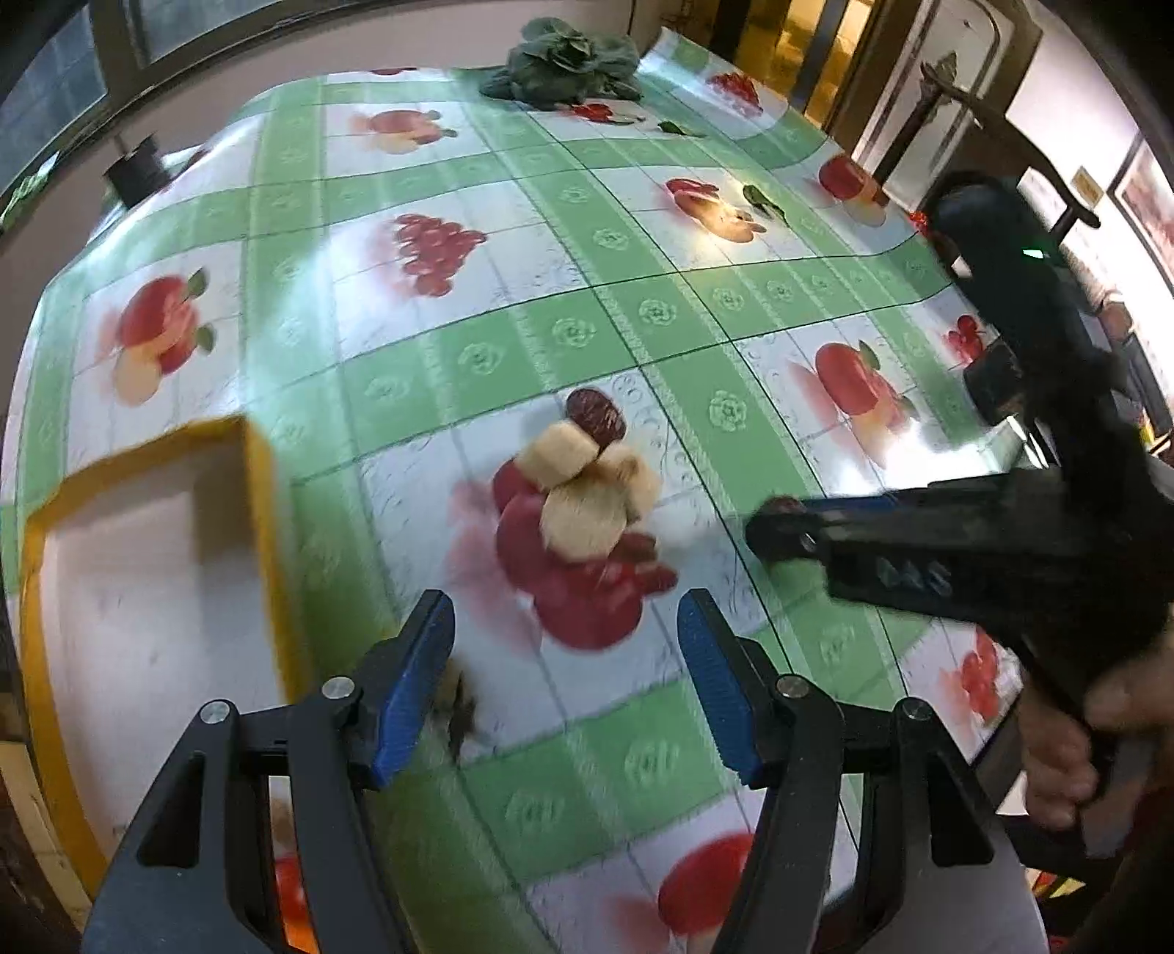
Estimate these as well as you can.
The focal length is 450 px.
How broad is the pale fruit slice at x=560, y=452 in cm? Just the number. 3
